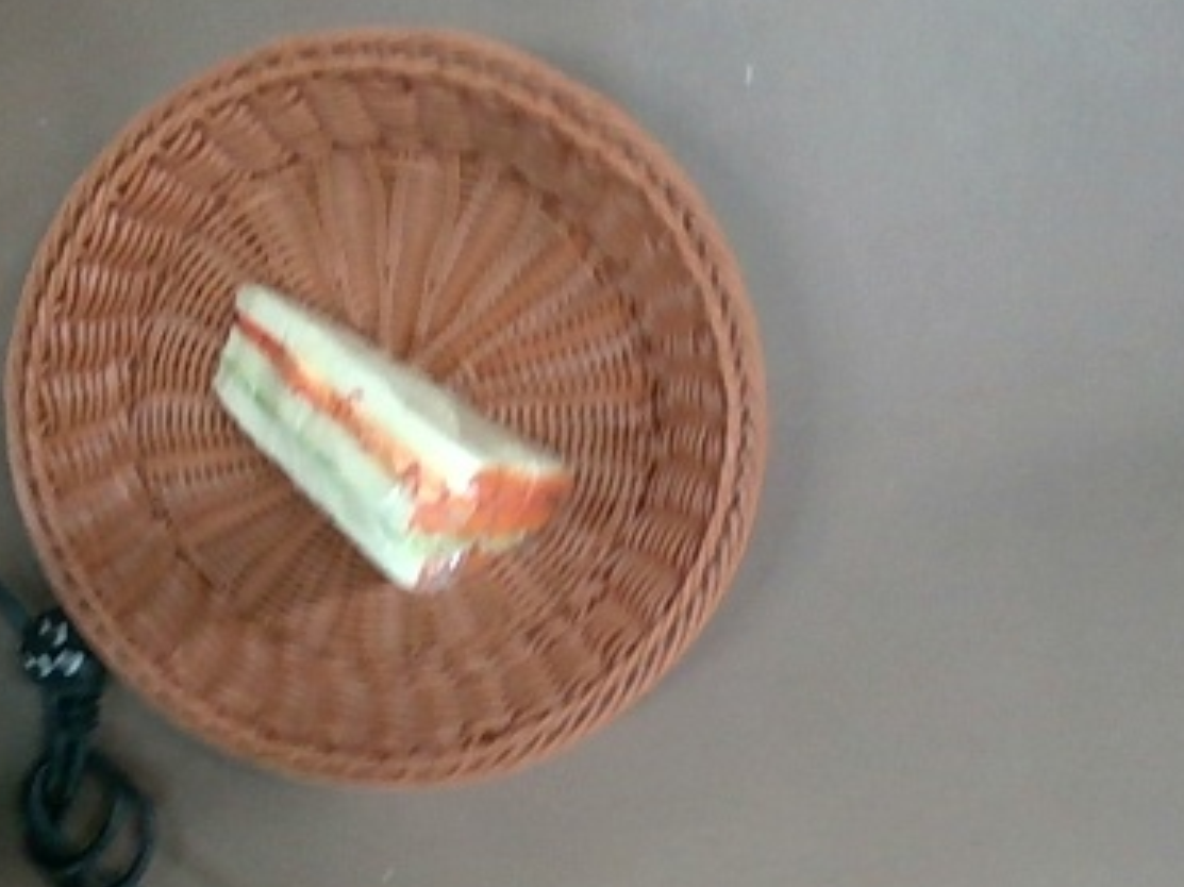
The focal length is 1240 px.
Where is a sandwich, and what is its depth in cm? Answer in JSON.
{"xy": [387, 445], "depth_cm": 43.0}
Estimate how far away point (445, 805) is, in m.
0.581
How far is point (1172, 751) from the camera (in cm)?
55.9
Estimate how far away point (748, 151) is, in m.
0.500
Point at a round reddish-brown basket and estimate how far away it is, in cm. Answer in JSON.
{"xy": [684, 575], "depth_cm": 49.2}
